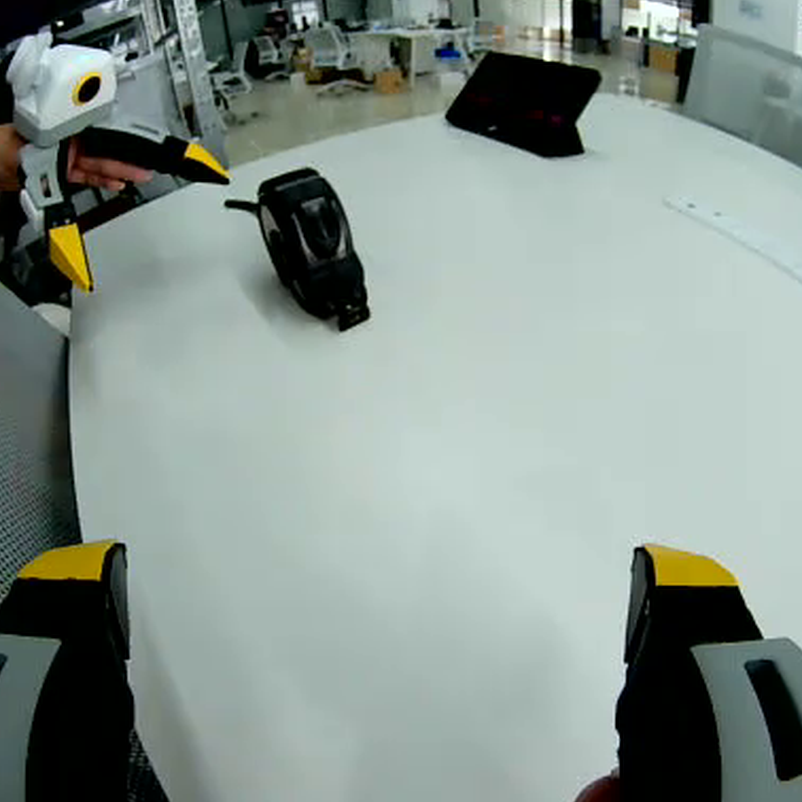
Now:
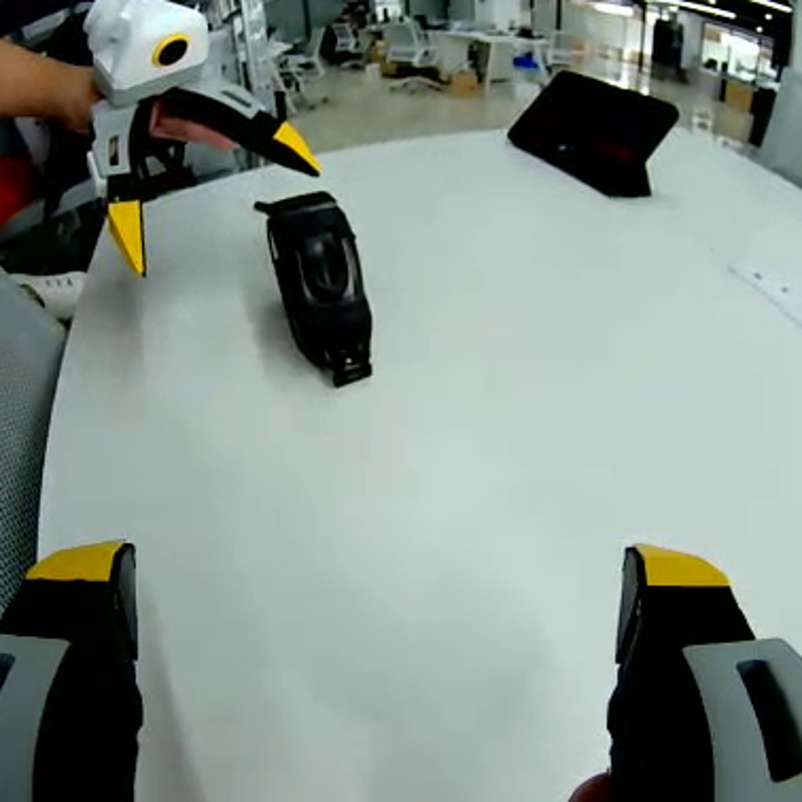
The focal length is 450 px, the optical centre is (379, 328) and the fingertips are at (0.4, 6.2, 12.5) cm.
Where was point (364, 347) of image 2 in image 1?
[361, 293]
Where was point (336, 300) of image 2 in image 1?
[331, 255]
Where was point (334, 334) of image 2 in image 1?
[333, 285]
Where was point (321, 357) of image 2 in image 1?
[324, 308]
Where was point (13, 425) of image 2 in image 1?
[31, 430]
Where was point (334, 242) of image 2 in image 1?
[326, 203]
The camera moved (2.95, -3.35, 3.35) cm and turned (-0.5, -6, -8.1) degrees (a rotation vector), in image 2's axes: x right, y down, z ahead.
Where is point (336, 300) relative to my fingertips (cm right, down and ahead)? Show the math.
Match in image 1: (331, 255)
Lens distortion: small
Corrected for the turn = (331, 255) rotated by (0.5, 6, 8.1) degrees = (389, 249)
Parallax in x = 389 − 336 = 53 px
Pixels from centre = 389 − 379 = 10 px
Depth = (focal length × move right − pixels from centre × move ahead) ÷ parallax = (450 × 2.95 − 10 × 3.35) ÷ 53 = (1327.5 − 33.5) ÷ 53 = 1294 ÷ 53 = 24.4 cm
Right of the camera = (x − centre x) × depth ÷ focal length = (336 − 379) × 24.4 ÷ 450 = -2.3 cm
Down from the camera = (y − centre y) × depth ÷ focal length = (300 − 328) × 24.4 ÷ 450 = -1.5 cm
Offset = (right, down, depth) − fingertips = (-2.3, -1.5, 24.4) − (0.4, 6.2, 12.5) = (-2.7, -7.7, 11.9) cm
Is that point where the fingertips would close? no
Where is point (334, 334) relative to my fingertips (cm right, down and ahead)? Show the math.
Match in image 1: (333, 285)
Lens distortion: small
Corrected for the turn = (333, 285) rotated by (0.5, 6, 8.1) degrees = (387, 279)
Parallax in y = 279 − 334 = -55 px
Pixels from centre = 279 − 328 = -49 px
Depth = (focal length × move down − pixels from centre × move ahead) ÷ parallax = (450 × (-3.35) − (-49) × 3.35) ÷ (-55) = (-1507.5 − (-164.15)) ÷ (-55) = -1343.35 ÷ (-55) = 24.4 cm
Right of the camera = (x − centre x) × depth ÷ focal length = (334 − 379) × 24.4 ÷ 450 = -2.4 cm
Down from the camera = (y − centre y) × depth ÷ focal length = (334 − 328) × 24.4 ÷ 450 = 0.3 cm
Offset = (right, down, depth) − fingertips = (-2.4, 0.3, 24.4) − (0.4, 6.2, 12.5) = (-2.8, -5.9, 11.9) cm
Is that point where the fingertips would close? no
